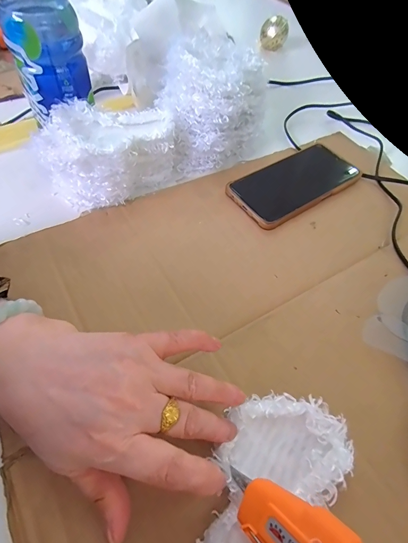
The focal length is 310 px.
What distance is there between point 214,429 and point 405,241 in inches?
11.90

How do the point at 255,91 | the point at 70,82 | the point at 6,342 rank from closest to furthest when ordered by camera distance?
1. the point at 6,342
2. the point at 70,82
3. the point at 255,91

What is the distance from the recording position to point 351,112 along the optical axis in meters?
0.51

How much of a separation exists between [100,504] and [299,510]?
0.359 ft

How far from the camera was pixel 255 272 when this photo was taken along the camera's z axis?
30.9 centimetres

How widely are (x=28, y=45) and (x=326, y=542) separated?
1.393 feet

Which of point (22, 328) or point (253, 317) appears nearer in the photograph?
point (22, 328)

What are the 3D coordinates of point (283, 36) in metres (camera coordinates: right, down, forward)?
(0.166, -0.490, 0.648)

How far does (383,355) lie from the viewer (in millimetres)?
262

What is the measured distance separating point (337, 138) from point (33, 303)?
1.509 ft

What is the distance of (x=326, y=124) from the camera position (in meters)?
0.51

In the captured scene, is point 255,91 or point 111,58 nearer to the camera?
point 255,91

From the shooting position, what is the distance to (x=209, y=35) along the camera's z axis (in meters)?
0.43

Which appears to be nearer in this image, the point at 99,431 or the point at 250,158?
the point at 99,431

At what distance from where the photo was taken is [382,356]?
26.1 centimetres

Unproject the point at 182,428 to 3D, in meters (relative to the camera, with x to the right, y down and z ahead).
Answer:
(-0.013, 0.093, 0.183)

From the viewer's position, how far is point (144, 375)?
0.19 meters

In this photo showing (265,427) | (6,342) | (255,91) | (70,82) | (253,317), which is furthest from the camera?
(255,91)

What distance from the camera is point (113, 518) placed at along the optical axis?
0.17m

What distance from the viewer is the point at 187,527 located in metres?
0.19

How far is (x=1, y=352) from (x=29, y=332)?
0.72 inches

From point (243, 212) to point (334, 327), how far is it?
15.6cm

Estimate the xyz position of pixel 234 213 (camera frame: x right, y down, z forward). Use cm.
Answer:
(3.4, -6.6, 35.2)
